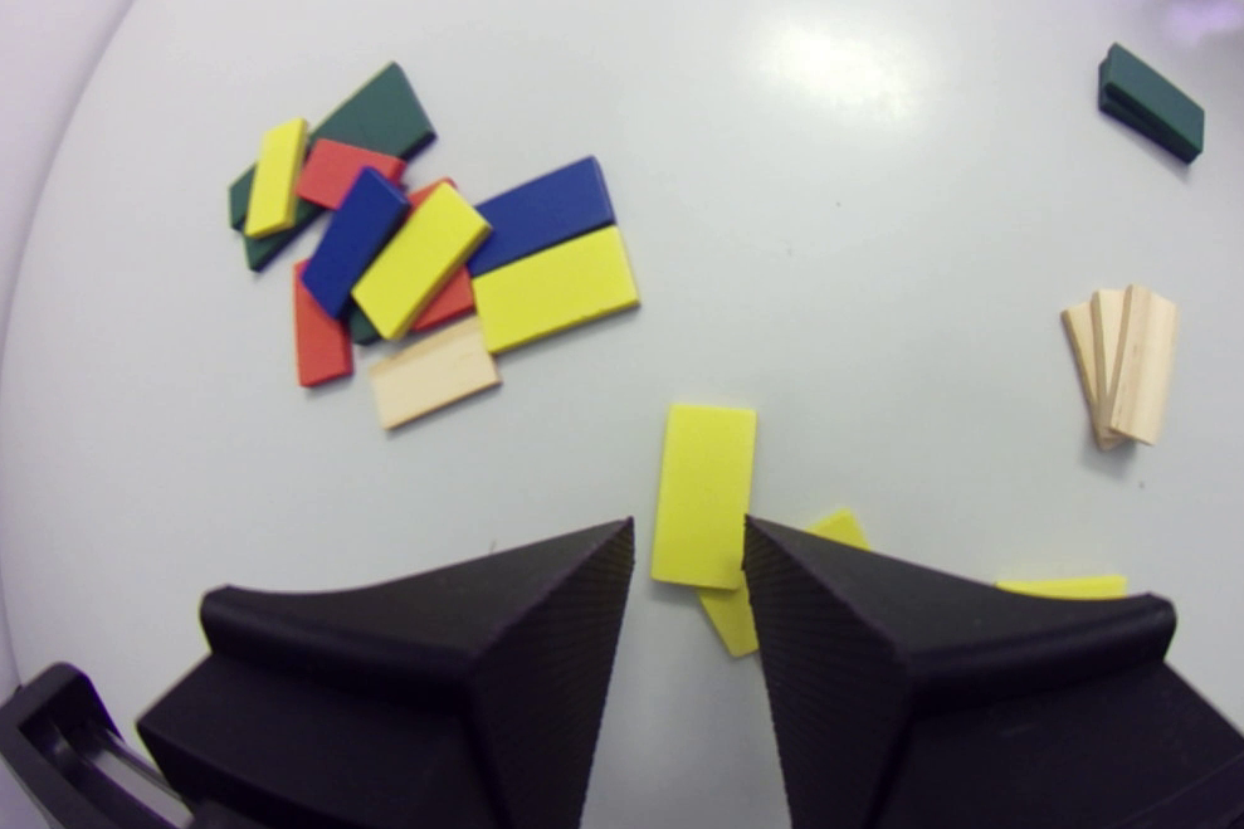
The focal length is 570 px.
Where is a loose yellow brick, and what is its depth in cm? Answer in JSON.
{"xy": [705, 491], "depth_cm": 13.2}
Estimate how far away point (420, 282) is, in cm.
14.0
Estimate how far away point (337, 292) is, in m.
0.14
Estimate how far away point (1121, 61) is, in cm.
12.1
